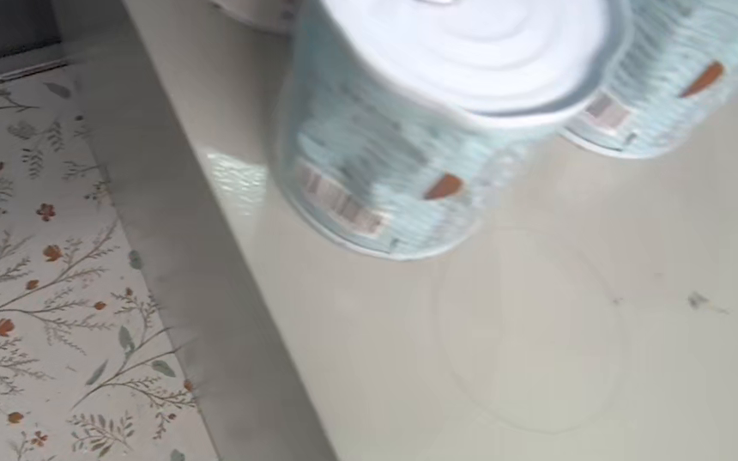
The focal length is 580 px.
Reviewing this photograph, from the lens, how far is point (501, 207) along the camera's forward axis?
0.643 ft

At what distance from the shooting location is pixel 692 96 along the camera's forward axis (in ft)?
0.64

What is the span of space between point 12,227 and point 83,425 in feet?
0.61

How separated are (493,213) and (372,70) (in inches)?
3.35

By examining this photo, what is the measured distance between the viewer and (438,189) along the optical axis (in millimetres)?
148

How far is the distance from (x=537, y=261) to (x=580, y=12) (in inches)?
2.74

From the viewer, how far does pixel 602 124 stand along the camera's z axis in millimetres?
207

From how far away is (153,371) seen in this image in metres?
0.47

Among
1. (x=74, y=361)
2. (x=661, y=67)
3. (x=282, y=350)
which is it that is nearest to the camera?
(x=282, y=350)

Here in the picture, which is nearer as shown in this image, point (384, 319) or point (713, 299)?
point (384, 319)

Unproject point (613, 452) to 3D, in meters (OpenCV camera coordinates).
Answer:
(0.068, 0.060, 0.170)

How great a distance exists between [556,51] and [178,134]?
11.0 centimetres

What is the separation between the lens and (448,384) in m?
0.16

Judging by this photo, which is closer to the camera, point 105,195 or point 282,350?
point 282,350

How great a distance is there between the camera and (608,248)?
200 mm

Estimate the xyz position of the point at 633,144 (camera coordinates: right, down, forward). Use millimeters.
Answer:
(85, -24, 213)

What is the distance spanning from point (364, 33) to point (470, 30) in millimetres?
25

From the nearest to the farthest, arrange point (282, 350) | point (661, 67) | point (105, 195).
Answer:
point (282, 350) → point (661, 67) → point (105, 195)

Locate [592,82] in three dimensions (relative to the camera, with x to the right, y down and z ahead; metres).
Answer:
(0.047, -0.028, 0.139)

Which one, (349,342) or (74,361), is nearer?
(349,342)

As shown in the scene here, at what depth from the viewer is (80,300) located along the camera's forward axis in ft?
1.57

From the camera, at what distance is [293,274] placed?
0.544ft

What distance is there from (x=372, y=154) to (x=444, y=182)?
1.8 centimetres
